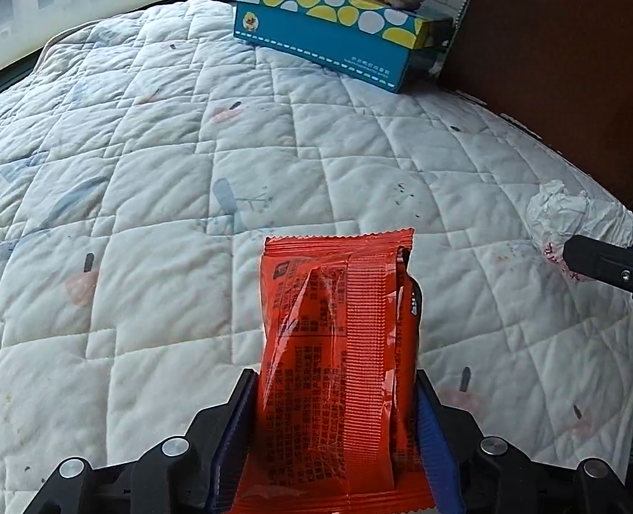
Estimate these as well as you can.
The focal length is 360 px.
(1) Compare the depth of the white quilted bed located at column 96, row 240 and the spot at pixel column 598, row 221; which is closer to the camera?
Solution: The spot at pixel column 598, row 221
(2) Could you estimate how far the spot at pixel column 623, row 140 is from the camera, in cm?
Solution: 29.8 cm
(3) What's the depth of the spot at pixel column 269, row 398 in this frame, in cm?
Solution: 10.2 cm
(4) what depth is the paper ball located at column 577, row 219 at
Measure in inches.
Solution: 5.7 in
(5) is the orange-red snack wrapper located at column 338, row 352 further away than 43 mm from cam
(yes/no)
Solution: Yes
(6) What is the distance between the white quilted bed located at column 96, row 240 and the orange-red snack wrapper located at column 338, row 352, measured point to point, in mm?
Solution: 169 mm
